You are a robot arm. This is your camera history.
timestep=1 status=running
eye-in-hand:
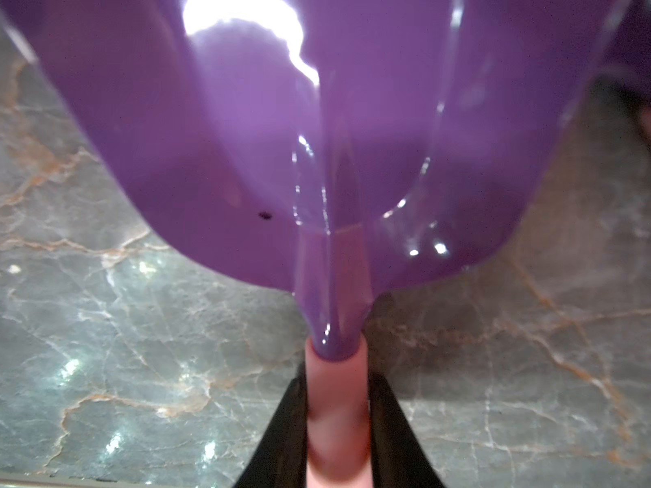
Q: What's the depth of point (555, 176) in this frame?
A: The depth at point (555, 176) is 6.0 centimetres.
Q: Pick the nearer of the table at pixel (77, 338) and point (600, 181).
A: Out of the table at pixel (77, 338) and point (600, 181), closest to the camera is point (600, 181).
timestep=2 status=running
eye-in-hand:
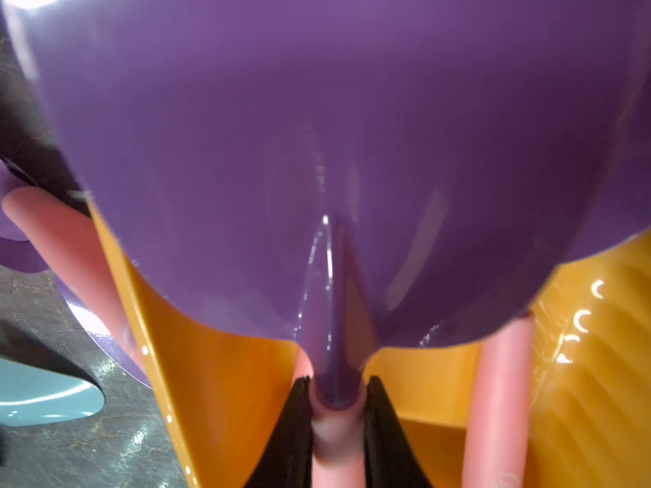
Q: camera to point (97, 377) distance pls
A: In camera coordinates, point (97, 377) has a depth of 21.7 centimetres.
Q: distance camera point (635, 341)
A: Point (635, 341) appears at a camera distance of 9.3 centimetres.
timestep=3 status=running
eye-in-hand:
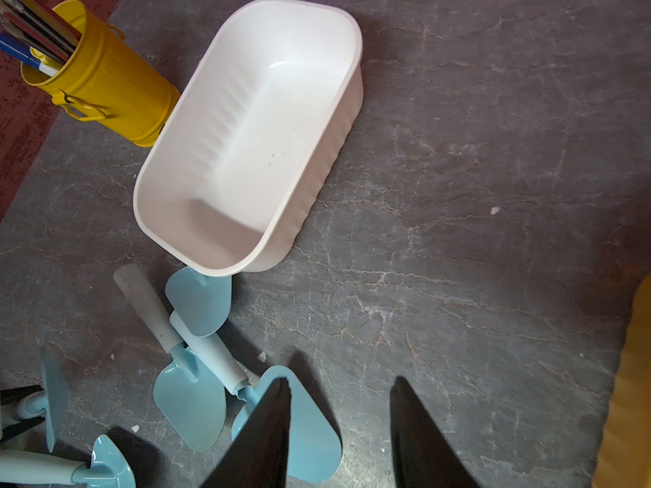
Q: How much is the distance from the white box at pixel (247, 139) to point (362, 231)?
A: Taking depth into account, the white box at pixel (247, 139) and point (362, 231) are 17.9 centimetres apart.
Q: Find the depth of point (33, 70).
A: The camera sees point (33, 70) at a depth of 29.2 centimetres.
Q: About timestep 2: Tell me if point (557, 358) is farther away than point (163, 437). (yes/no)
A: No.
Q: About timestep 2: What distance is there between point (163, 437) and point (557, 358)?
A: The Euclidean distance from point (163, 437) to point (557, 358) measures 27.7 centimetres.
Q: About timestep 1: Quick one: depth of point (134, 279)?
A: From where the picture was taken, point (134, 279) is about 8.5 centimetres away.
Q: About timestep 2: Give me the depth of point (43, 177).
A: The distance between the lens and point (43, 177) is 15.0 centimetres.
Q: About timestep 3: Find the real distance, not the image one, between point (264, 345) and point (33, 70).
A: Point (264, 345) and point (33, 70) are 35.6 centimetres apart.
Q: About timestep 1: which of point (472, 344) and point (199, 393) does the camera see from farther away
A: Of point (472, 344) and point (199, 393), the one sitting further away is point (199, 393).
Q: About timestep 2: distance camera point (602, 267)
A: The depth at point (602, 267) is 10.0 centimetres.
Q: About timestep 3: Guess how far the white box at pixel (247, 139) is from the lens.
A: The white box at pixel (247, 139) sits 32.7 centimetres from the camera.
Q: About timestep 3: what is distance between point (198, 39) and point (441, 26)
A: The direct distance between point (198, 39) and point (441, 26) works out to 33.2 centimetres.
